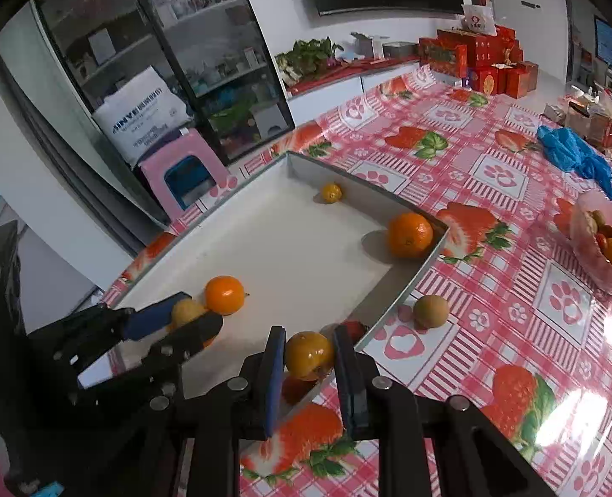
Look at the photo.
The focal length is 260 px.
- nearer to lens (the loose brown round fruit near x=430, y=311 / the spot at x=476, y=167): loose brown round fruit near x=430, y=311
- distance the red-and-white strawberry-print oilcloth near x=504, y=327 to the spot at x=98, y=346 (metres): 0.299
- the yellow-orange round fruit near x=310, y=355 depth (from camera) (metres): 0.103
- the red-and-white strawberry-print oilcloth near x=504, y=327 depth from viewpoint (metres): 0.159
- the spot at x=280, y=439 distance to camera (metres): 0.154
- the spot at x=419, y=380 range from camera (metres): 0.158
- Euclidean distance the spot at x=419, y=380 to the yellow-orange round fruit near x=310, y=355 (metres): 0.109
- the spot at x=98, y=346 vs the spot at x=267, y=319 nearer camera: spot at x=98, y=346
